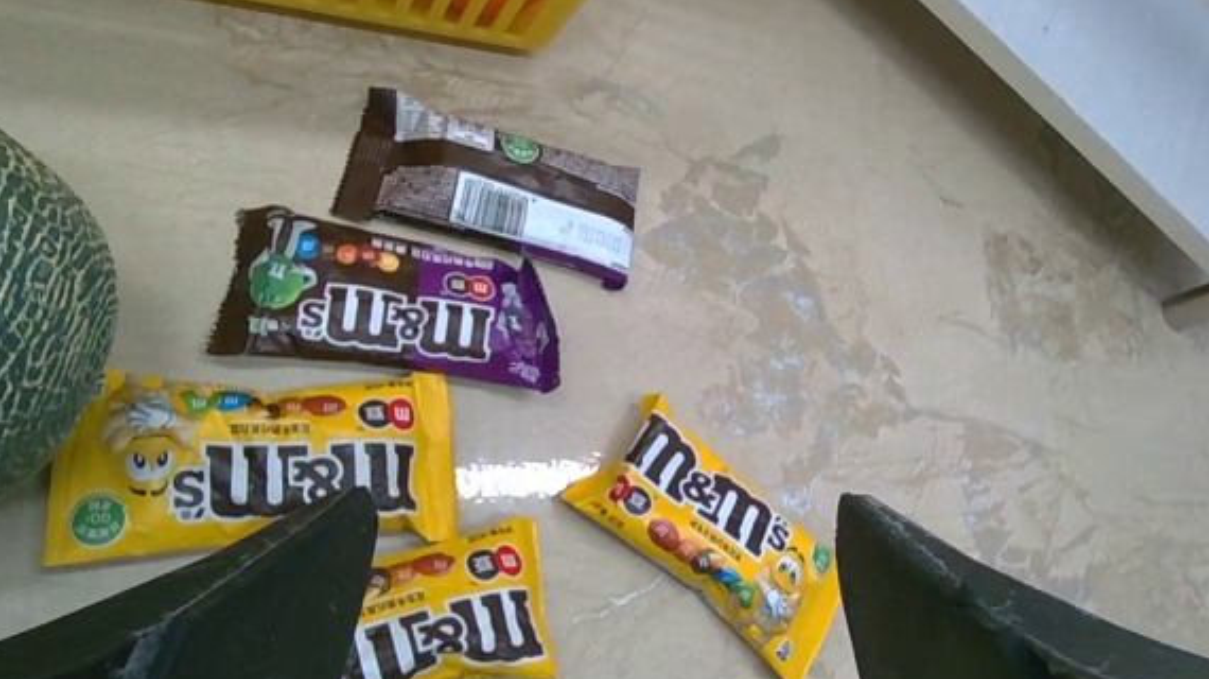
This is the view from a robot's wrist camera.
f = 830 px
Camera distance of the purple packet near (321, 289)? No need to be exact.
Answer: Around 31 centimeters
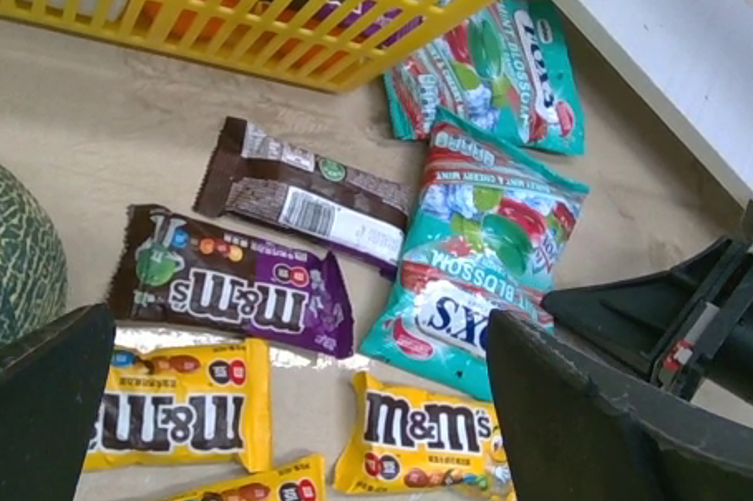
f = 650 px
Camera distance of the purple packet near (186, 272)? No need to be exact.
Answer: Around 32 centimeters
